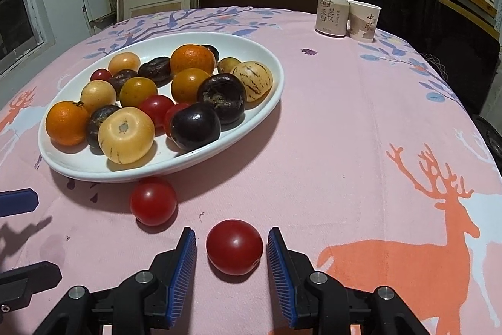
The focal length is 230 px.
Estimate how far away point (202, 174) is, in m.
0.168
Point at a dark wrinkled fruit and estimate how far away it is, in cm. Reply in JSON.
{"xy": [223, 92], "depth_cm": 16.7}
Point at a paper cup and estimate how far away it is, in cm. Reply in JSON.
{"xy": [363, 16], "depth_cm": 31.7}
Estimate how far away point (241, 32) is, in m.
0.372
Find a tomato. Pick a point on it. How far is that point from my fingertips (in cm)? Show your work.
Where the fingertips would meet: pixel (234, 239), depth ~ 12.9 cm
Tomato: pixel (234, 244), depth ~ 10.9 cm
Ahead = object depth - fingertip depth = 10.9 - 12.9 = -2.0 cm
Right of the fingertips ~ 0.0 cm
Down from the fingertips ~ -0.3 cm
Distance = sqrt(ahead**2 + right**2 + down**2) = sqrt((-2.0)**2 + 0.0**2 + (-0.3)**2) = 2.0 cm
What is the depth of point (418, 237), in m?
0.122
